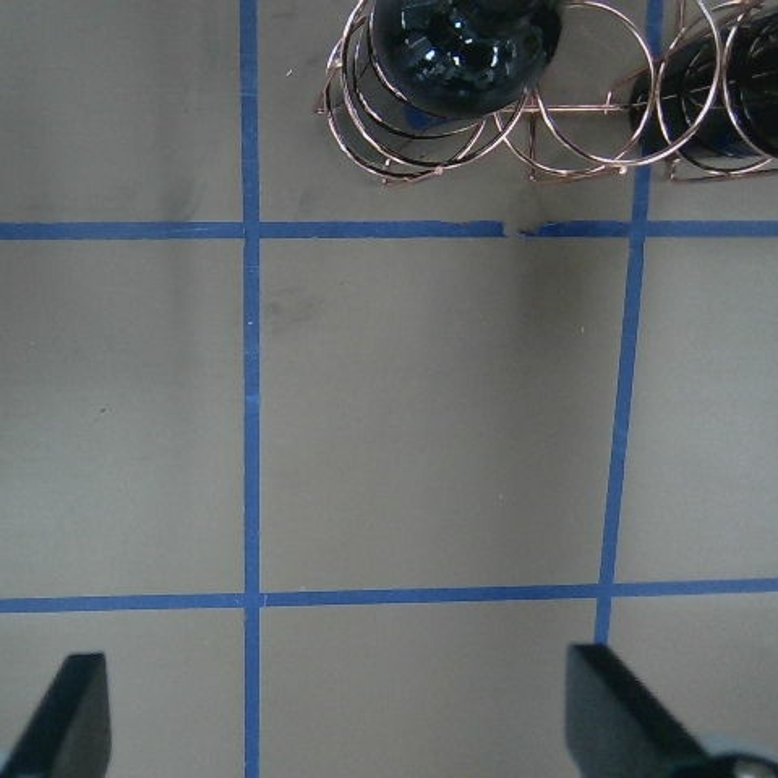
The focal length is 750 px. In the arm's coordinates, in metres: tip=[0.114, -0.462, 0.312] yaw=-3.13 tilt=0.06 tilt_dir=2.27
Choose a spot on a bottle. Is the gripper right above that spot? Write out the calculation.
Bottle: at (461, 57)
Spot straight below the gripper: (277, 413)
Offset right in the image: about 0.062 m
Offset up in the image: about 0.160 m
Image right, in the arm's axes = (cos(yaw), sin(yaw)) = (cos(-3.13), sin(-3.13)) = (-1.000, -0.012)
Image up, in the arm's axes = (-sin(yaw), cos(yaw)) = (0.012, -1.000)
Move = offset right * image right + offset up * image up = 0.062 * (-1.000, -0.012) + 0.160 * (0.012, -1.000) = (-0.060, -0.161) m
Goal = tip + move = (0.114, -0.462) + (-0.060, -0.161) = (0.054, -0.623) m
Distance to move = sqrt((-0.060)^2 + (-0.161)^2) = 0.172 m
Lined up (within 0.02 m)? 0.172 >= 0.02, so no
